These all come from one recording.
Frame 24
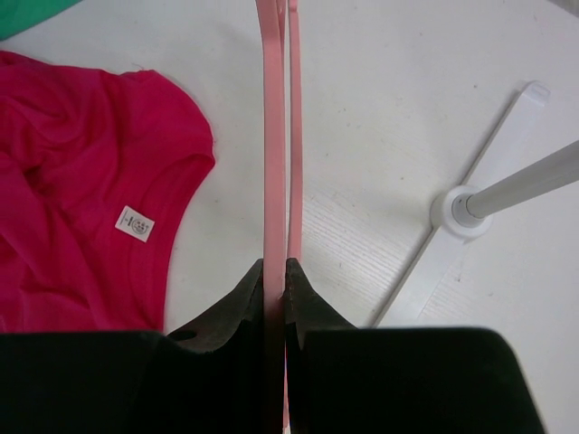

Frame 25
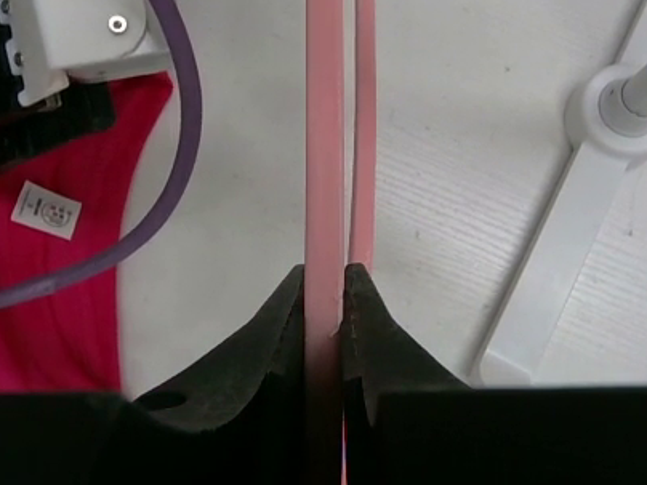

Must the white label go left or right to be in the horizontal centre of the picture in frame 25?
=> right
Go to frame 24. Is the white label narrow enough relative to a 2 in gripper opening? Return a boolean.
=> true
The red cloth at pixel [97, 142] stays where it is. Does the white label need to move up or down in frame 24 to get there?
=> up
